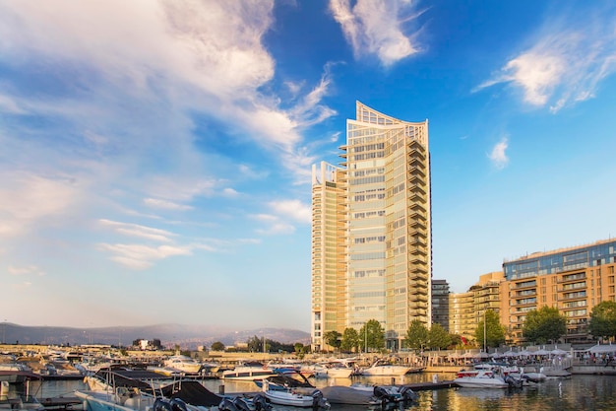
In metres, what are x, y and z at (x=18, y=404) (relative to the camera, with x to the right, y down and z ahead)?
(-20.29, 13.91, 40.44)

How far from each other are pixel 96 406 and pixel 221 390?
55.9 feet

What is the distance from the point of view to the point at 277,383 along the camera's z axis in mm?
59719

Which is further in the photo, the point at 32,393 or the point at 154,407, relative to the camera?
the point at 32,393

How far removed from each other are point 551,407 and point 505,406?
403 centimetres

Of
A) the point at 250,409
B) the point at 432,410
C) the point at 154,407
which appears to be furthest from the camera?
the point at 432,410

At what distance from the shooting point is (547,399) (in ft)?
193

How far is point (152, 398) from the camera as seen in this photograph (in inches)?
1550

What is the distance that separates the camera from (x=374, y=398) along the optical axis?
5481 centimetres

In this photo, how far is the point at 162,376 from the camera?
47.1 meters

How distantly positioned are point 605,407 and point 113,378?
1647 inches

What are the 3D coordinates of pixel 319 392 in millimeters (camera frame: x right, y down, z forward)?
(1049, 17336, 53562)

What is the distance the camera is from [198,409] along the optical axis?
39.9 m

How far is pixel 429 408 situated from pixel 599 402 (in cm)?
1647

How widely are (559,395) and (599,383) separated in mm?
19954

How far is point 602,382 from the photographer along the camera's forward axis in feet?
261

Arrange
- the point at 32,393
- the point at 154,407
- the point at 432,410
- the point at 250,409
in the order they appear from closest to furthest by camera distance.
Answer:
the point at 154,407, the point at 250,409, the point at 432,410, the point at 32,393

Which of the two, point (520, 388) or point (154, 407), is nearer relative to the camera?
point (154, 407)

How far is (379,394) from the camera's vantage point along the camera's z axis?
182 ft

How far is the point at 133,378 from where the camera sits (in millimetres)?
44344

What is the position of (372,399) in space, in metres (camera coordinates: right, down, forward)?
(6.09, 18.32, 54.59)

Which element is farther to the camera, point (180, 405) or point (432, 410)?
point (432, 410)

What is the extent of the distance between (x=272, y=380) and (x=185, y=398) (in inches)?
741
